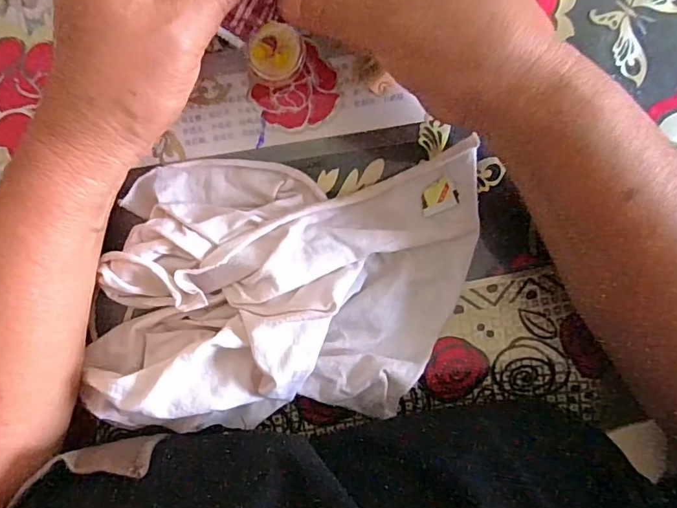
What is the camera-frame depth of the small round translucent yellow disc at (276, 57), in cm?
24.5
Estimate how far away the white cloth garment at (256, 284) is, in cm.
24.3
